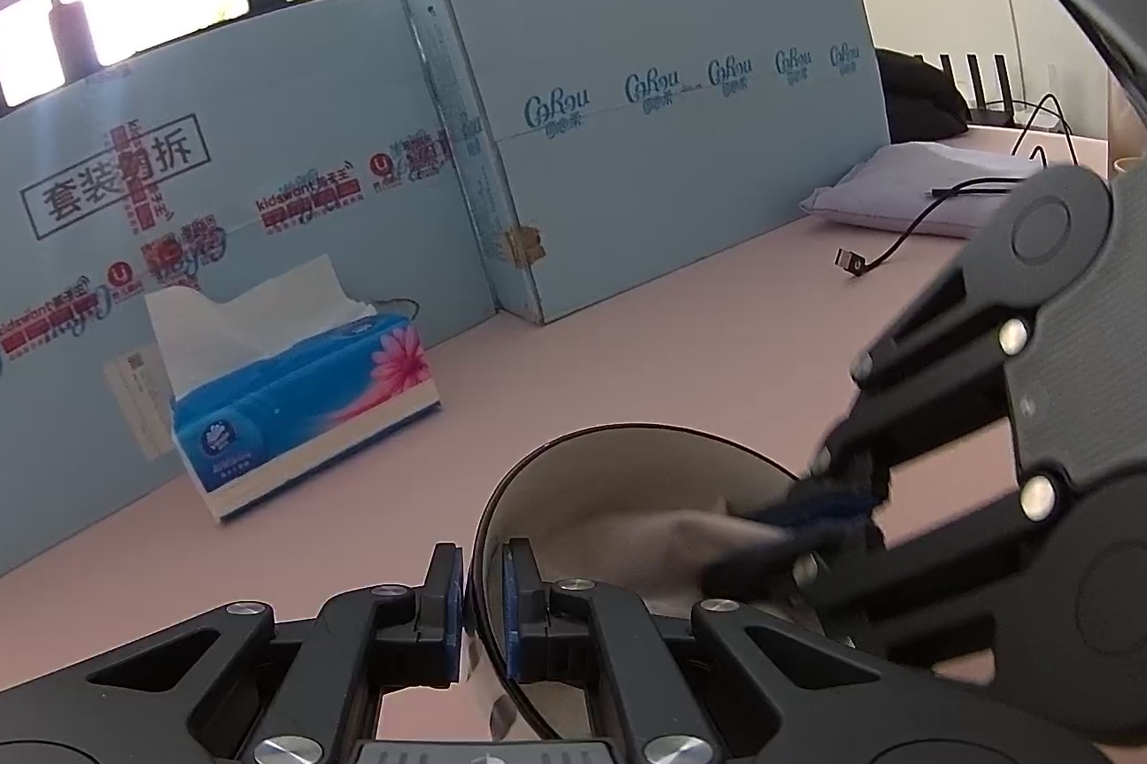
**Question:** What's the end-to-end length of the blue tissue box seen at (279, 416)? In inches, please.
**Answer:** 6.1

